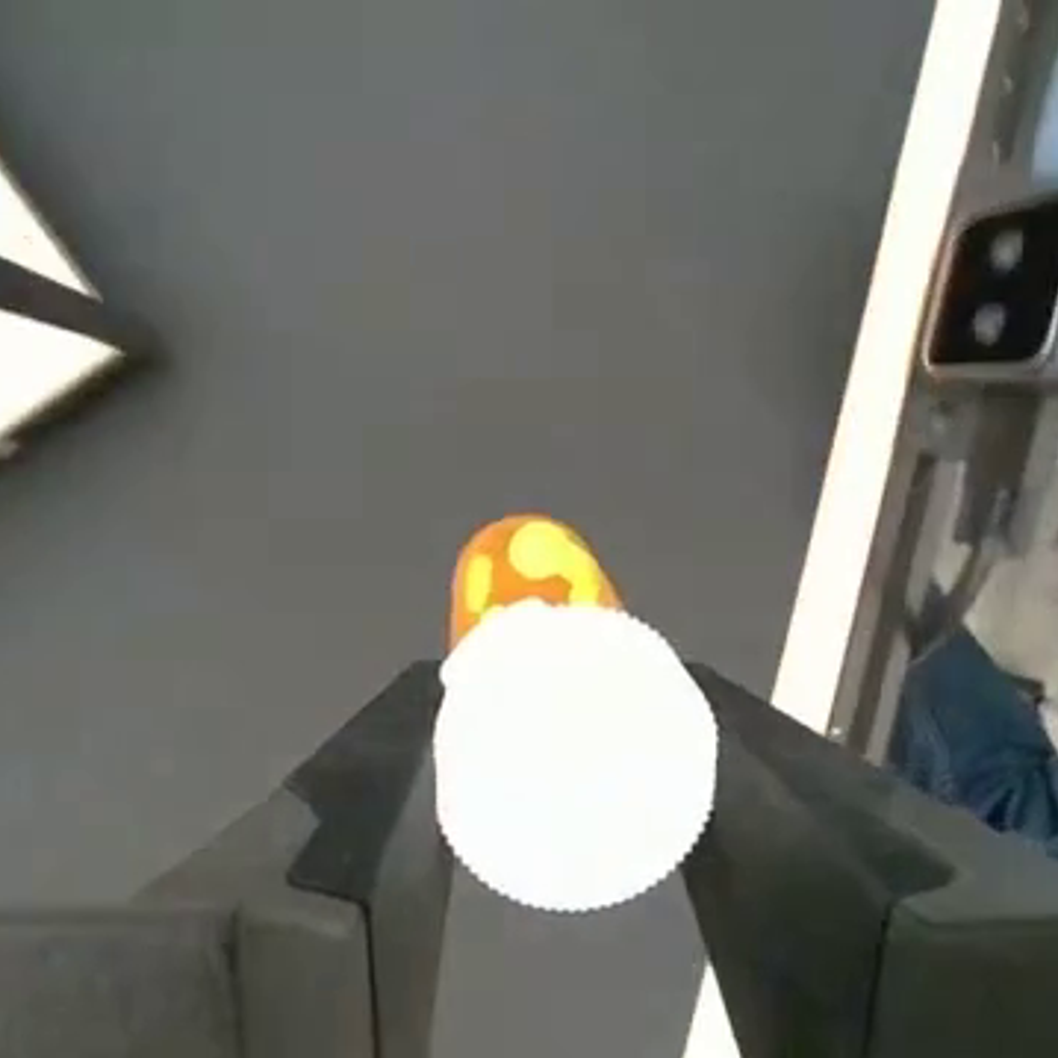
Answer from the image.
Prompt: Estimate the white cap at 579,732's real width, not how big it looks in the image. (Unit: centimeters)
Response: 2.5 centimeters.

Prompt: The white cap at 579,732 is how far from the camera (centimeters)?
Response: 8.4 centimeters.

